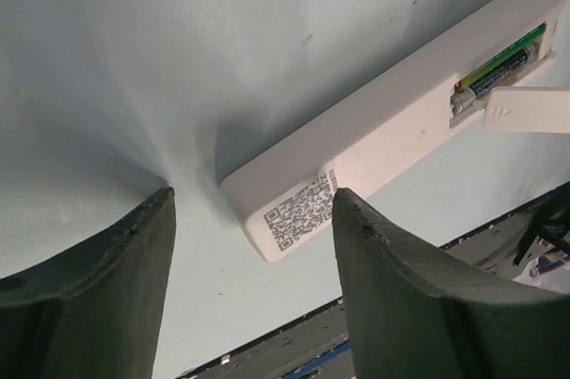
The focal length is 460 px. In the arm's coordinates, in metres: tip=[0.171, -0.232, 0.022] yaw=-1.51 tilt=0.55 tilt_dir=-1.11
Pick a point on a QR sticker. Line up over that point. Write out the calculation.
QR sticker: at (300, 214)
Where the gripper would land: (254, 199)
Gap right in the image: about 0.014 m
Gap up in the image: about -0.010 m
Image right, in the arm's axes = (cos(yaw), sin(yaw)) = (cos(-1.51), sin(-1.51)) = (0.061, -0.998)
Image up, in the arm's axes = (-sin(yaw), cos(yaw)) = (0.998, 0.061)
Move = gap right * image right + gap up * image up = 0.014 * (0.061, -0.998) + (-0.010) * (0.998, 0.061) = (-0.009, -0.015) m
Target = tip + move = (0.171, -0.232) + (-0.009, -0.015) = (0.162, -0.247) m
Length of the move = sqrt((-0.009)^2 + (-0.015)^2) = 0.017 m
Lined up before the move (within 0.02 m)? 0.017 < 0.02, so yes
